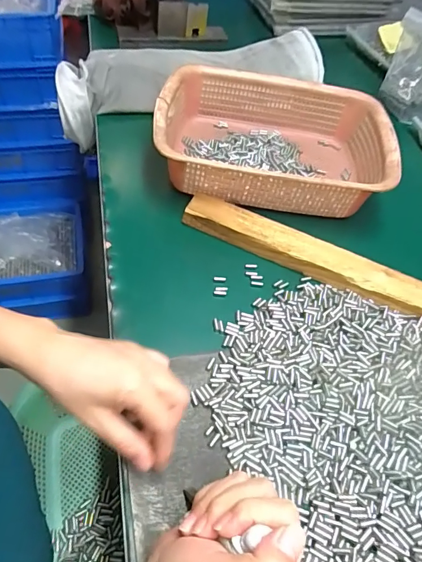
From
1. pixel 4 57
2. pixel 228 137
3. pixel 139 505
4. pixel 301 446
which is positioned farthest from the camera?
pixel 4 57

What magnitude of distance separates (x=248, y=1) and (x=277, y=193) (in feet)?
2.32

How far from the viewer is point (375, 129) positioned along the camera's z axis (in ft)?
1.86

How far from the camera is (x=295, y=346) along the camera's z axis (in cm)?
39.9

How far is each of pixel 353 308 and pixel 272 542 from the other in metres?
0.29

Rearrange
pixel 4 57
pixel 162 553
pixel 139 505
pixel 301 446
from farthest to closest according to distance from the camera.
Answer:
pixel 4 57
pixel 301 446
pixel 139 505
pixel 162 553

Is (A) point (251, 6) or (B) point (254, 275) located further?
(A) point (251, 6)

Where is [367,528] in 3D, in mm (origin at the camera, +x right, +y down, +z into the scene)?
(118, 190, 310)

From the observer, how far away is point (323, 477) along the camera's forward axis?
1.069 feet

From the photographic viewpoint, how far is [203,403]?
0.36 metres

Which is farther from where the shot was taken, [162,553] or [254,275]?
[254,275]

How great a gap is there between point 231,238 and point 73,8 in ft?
2.31

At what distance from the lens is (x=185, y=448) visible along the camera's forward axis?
0.33 m

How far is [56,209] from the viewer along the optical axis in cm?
126.8

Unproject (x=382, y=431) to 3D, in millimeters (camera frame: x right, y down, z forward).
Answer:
(144, 130, 353)

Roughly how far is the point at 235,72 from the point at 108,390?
0.49 metres

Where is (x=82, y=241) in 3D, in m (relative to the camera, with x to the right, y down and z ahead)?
(-0.396, -0.112, 1.231)

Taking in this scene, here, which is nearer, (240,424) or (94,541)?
(240,424)

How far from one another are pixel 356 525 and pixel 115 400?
20.7cm

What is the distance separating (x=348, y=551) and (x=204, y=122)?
55.7 cm

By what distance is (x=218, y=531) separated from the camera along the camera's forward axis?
217 mm

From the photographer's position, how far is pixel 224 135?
2.048 feet

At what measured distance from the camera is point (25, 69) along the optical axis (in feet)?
3.21
